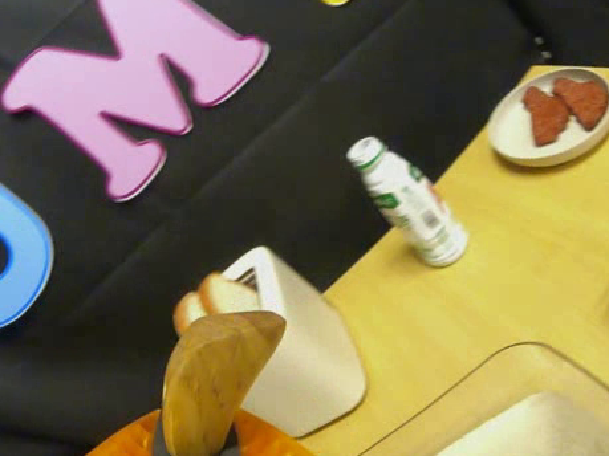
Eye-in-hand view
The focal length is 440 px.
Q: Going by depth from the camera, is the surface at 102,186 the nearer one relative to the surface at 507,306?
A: Nope.
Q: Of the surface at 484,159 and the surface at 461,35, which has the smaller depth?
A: The surface at 484,159.
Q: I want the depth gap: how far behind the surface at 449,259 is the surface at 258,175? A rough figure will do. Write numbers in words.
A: Seventeen centimetres.
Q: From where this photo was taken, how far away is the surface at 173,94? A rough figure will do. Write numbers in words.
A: Sixty-two centimetres.
